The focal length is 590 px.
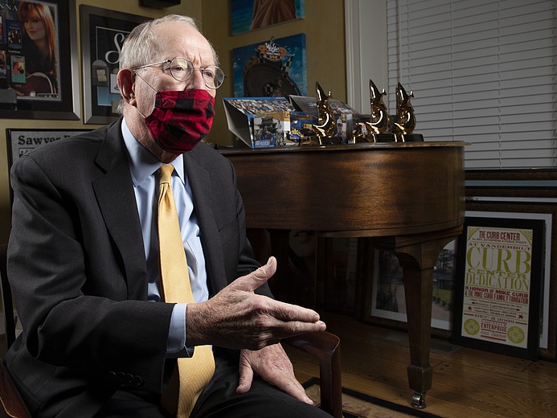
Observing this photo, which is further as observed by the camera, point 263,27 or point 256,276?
point 263,27

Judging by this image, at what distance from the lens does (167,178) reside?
1.39 metres

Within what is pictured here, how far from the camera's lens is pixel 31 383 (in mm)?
1205

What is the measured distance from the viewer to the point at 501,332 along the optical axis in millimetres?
2943

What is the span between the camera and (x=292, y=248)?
12.7 feet

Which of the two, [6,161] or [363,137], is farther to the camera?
[6,161]

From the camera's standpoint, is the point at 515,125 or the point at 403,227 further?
the point at 515,125

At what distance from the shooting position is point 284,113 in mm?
2456

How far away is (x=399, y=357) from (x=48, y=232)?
7.15ft

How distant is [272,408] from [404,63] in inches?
112

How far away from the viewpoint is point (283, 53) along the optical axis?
3.87 meters

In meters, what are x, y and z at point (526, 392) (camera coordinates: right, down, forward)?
(1.03, 0.76, 2.47)

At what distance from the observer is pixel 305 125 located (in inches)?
98.1

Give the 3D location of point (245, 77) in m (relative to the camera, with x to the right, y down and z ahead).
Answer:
(-0.23, -0.91, 4.10)

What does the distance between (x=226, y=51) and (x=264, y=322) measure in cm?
353

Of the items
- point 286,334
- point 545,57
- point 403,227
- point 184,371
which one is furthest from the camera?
point 545,57

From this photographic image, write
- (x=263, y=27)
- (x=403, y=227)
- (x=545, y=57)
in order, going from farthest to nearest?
(x=263, y=27)
(x=545, y=57)
(x=403, y=227)

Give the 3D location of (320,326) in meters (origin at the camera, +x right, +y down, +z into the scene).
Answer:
(0.07, 0.21, 1.05)

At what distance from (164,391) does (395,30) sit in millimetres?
2994

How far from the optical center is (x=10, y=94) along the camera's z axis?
336cm

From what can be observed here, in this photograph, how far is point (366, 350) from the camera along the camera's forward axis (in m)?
3.05

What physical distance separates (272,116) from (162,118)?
1.15 meters

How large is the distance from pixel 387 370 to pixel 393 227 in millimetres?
946
